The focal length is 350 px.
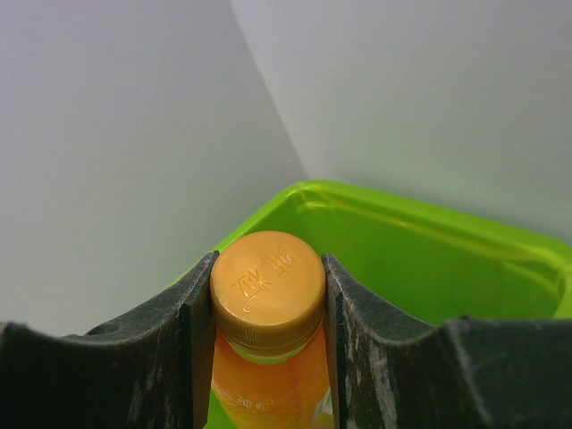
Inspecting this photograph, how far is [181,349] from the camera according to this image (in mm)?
84

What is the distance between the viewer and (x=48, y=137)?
32.3 centimetres

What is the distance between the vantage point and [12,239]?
1.087ft

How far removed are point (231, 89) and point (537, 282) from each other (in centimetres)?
34.5

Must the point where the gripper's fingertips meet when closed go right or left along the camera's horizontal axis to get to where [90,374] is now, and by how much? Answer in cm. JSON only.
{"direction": "left", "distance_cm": 2.2}

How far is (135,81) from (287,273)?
31.8cm

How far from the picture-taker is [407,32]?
231mm

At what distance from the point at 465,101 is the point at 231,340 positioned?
0.212 meters

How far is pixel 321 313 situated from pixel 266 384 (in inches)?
1.48

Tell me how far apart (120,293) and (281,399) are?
333 millimetres

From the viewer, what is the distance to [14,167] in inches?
12.46

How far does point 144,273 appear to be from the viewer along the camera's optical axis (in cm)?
41.1

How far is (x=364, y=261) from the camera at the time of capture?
422 mm

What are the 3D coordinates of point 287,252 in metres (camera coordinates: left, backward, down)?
(0.000, -0.122, 0.012)

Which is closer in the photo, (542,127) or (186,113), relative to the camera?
(542,127)

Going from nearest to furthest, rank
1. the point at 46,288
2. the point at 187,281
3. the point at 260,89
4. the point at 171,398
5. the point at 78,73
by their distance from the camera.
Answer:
the point at 171,398
the point at 187,281
the point at 78,73
the point at 46,288
the point at 260,89

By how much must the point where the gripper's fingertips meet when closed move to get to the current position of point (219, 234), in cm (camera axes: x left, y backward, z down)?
(8.3, -30.0, 0.3)

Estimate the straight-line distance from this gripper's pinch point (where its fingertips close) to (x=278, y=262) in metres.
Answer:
0.031

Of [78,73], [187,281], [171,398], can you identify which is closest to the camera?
[171,398]

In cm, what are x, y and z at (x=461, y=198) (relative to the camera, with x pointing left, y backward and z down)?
(-14.2, -28.6, -1.5)

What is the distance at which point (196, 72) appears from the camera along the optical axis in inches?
14.80

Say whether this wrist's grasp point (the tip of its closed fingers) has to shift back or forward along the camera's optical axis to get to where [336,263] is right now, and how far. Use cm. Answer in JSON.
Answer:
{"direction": "back", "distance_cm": 2.0}

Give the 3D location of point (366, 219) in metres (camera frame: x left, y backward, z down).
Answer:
(-0.081, -0.365, 0.002)

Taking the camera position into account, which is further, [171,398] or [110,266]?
[110,266]

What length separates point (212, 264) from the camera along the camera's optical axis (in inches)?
5.11

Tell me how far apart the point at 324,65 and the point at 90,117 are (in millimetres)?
230

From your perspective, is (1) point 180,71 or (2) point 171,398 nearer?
(2) point 171,398
